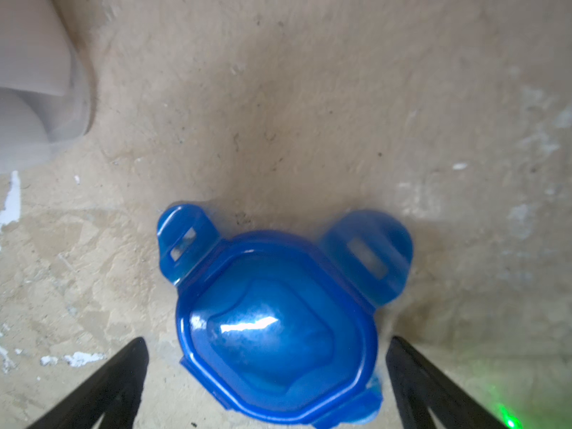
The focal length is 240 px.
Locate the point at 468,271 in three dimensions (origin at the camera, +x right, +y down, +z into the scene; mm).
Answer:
(65, 19, 92)

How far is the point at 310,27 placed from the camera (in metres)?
0.075

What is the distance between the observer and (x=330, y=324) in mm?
98

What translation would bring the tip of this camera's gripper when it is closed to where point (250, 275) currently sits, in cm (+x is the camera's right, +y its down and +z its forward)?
(-0.7, -2.7, 0.2)

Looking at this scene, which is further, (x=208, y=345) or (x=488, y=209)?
(x=208, y=345)

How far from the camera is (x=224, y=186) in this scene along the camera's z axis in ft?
0.316

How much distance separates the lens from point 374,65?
7.6 cm

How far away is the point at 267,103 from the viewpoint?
0.083 m

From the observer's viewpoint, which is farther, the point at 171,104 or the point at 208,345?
the point at 208,345

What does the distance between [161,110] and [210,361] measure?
0.106 meters

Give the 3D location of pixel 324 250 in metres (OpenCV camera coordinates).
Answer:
(0.014, 0.013, 0.093)

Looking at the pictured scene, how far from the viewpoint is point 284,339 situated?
0.105m

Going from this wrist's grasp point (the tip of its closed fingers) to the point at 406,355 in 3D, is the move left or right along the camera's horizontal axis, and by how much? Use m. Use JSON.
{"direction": "right", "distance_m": 0.049}

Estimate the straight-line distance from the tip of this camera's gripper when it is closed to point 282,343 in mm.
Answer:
12

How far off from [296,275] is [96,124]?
0.102m

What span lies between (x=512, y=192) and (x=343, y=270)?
0.186 feet

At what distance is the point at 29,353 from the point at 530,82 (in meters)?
0.298

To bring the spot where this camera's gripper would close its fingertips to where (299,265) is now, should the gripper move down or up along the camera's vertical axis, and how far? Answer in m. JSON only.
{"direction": "up", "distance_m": 0.032}

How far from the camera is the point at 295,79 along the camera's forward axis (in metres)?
0.080

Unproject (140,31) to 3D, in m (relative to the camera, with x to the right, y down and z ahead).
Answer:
(-0.052, -0.061, 0.082)

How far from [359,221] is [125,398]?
10.0cm

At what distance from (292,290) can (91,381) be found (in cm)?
6.9

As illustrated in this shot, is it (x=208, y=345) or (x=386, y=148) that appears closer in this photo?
(x=386, y=148)

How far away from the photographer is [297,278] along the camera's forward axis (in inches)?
3.70

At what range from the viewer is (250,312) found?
0.337 feet
